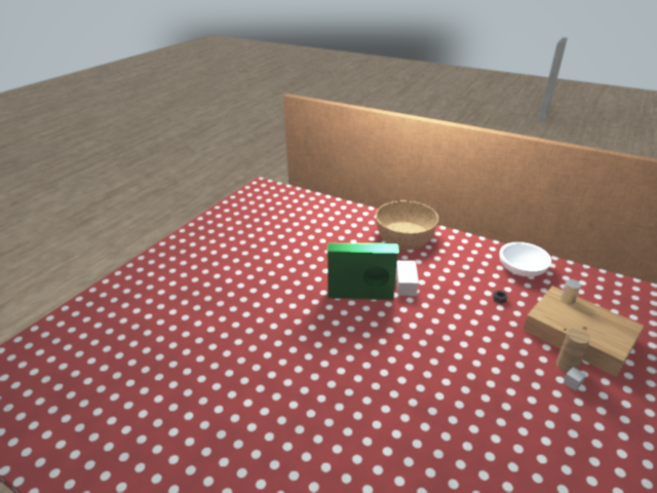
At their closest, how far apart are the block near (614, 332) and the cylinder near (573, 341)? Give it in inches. 0.6
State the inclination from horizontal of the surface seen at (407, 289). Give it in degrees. 90
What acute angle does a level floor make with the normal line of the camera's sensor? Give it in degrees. 35
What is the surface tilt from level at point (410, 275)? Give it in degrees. 0
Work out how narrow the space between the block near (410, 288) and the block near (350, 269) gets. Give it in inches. 0.3
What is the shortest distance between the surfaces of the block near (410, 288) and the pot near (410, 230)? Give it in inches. 2.9
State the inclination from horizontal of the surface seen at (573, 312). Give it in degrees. 0
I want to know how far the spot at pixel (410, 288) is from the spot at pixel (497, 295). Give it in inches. 7.1
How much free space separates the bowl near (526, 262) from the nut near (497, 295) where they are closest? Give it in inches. 2.6
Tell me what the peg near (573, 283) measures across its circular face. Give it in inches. 1.0
